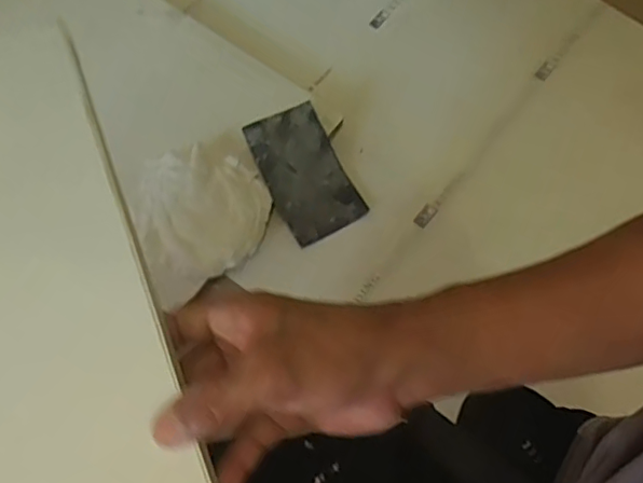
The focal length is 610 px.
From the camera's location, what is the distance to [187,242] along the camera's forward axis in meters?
0.802

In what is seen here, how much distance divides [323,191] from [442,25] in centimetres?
37.4

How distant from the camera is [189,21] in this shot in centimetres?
95.2

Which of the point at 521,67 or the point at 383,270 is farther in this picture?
the point at 521,67

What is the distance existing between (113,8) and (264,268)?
493mm

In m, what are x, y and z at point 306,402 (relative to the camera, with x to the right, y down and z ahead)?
(-0.007, 0.077, 0.292)

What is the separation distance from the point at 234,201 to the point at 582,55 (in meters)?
0.597

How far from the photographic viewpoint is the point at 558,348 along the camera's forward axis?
327mm

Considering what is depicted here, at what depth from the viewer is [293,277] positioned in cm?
82.5

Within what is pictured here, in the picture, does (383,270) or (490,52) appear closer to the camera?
(383,270)

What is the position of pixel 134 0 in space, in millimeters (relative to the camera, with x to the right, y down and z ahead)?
(-292, -377, 958)

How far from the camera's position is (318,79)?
0.955 m

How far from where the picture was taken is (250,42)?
944 mm

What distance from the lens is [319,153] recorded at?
884 millimetres

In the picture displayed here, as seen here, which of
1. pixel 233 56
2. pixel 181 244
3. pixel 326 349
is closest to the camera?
pixel 326 349

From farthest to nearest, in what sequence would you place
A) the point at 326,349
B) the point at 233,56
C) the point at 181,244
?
1. the point at 233,56
2. the point at 181,244
3. the point at 326,349

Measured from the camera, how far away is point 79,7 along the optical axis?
95.6 cm

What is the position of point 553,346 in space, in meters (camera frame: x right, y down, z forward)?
(0.123, 0.056, 0.326)

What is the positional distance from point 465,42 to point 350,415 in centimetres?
82.0

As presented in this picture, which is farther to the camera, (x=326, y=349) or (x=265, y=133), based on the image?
(x=265, y=133)

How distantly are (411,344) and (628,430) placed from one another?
0.137m

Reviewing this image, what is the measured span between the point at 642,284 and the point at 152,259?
1.982 feet

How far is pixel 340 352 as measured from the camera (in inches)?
11.42
